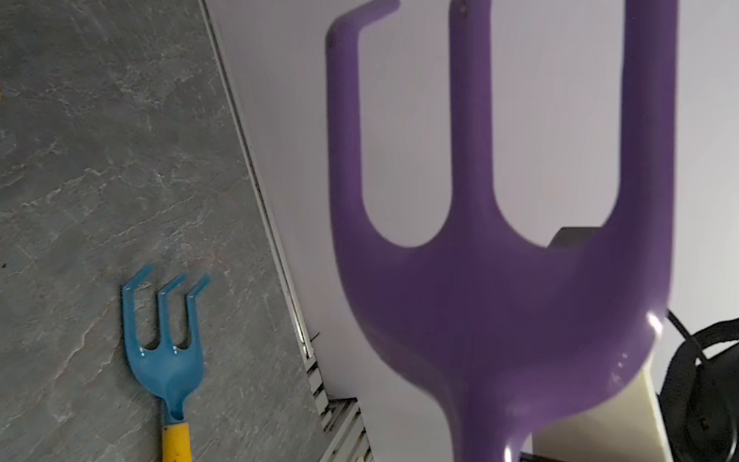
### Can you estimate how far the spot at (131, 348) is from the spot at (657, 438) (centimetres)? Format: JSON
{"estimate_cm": 35.7}

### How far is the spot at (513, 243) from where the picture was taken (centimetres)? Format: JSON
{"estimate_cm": 7.9}

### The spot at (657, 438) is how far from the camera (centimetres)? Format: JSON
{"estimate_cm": 12.6}

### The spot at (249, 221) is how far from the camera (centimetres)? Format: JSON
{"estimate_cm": 55.8}

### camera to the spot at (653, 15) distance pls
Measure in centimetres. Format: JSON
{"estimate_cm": 6.2}

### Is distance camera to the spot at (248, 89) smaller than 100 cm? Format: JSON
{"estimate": true}

